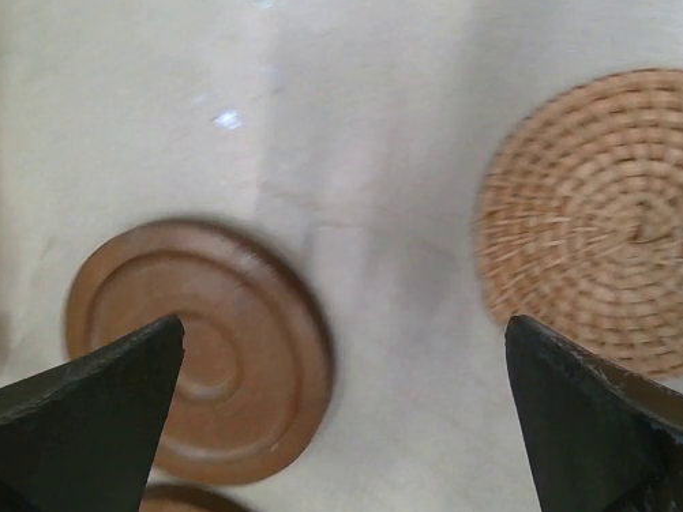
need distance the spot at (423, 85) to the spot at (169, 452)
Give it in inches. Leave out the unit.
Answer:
6.9
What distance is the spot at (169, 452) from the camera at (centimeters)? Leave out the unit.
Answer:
22.1
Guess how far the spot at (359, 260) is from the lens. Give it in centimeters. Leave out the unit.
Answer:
18.7
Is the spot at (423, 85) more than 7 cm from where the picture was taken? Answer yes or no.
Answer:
Yes
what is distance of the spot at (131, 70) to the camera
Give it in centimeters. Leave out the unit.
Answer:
18.8
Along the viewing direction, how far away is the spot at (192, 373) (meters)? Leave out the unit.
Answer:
0.211
